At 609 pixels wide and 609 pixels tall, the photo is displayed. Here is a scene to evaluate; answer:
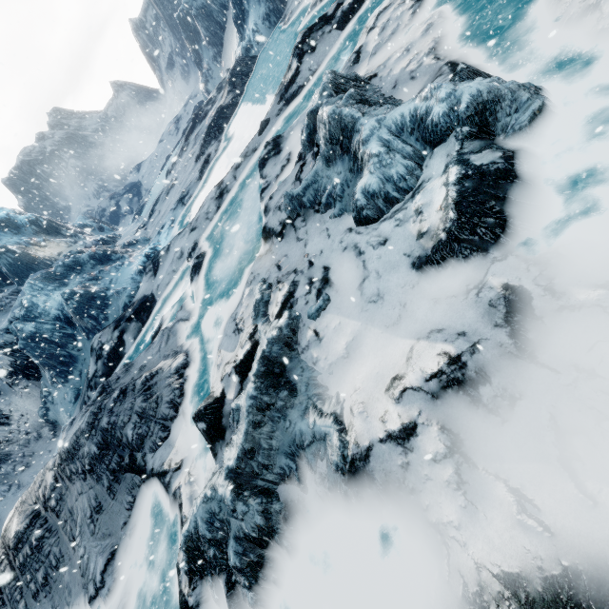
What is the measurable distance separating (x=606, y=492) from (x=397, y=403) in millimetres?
1682

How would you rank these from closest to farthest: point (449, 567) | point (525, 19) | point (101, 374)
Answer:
point (449, 567) < point (525, 19) < point (101, 374)

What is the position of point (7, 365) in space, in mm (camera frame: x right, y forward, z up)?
(-17990, 18422, -3713)

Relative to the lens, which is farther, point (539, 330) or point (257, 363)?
point (257, 363)

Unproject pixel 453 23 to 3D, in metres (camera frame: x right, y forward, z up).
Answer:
(3.07, 6.27, 5.79)

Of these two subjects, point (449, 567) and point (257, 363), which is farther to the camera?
point (257, 363)

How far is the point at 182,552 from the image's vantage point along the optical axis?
491cm

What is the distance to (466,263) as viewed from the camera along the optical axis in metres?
3.63

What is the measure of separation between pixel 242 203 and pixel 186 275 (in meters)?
3.99

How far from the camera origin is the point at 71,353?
61.4 feet

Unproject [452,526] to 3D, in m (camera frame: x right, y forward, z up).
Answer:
(1.32, 2.72, -1.99)

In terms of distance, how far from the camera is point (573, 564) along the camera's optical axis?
2131 millimetres

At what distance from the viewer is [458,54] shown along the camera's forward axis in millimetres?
5605

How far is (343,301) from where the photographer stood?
491cm

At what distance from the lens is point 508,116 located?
3.90 m

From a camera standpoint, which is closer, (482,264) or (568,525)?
(568,525)

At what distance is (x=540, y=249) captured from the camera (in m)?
3.23

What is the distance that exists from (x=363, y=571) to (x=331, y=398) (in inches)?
73.5

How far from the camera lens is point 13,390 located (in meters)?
19.0

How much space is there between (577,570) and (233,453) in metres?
3.98

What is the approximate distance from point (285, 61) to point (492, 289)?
66.6ft

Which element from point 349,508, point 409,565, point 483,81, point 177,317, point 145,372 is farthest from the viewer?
point 177,317

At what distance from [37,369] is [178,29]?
282ft
